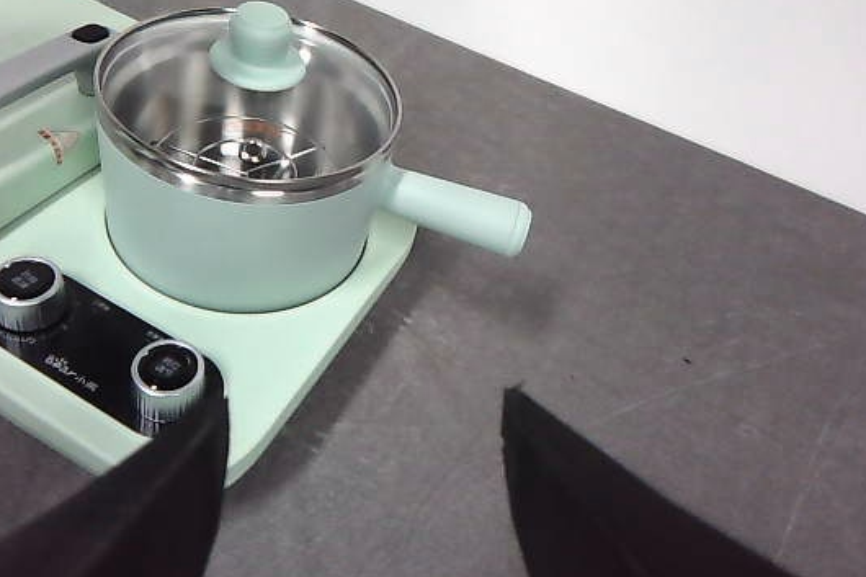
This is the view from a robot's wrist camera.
camera to the lid located at 273,87 distance pls
In mm, please. A rough figure will do. Return JSON.

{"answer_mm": 361}

Need to know how long the lid located at 273,87 is before moving on. In mm, please. A rough figure will do. Return JSON.

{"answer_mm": 153}

